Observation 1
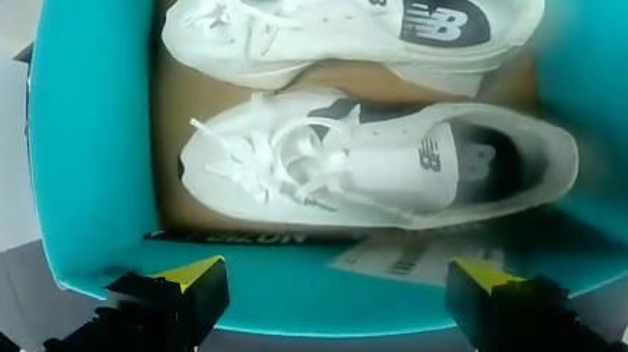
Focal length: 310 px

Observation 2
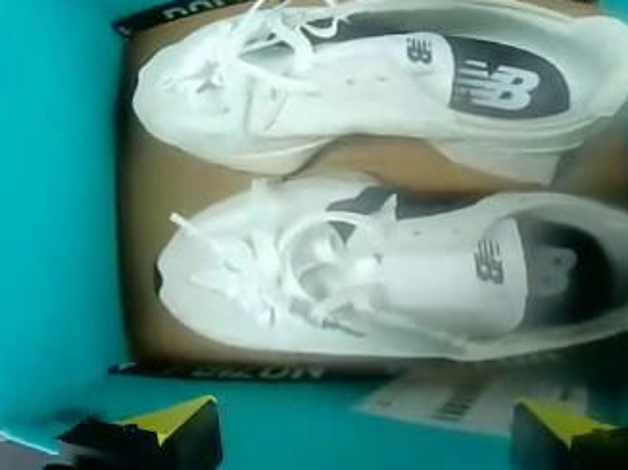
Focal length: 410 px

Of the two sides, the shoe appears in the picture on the right.
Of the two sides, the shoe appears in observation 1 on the right.
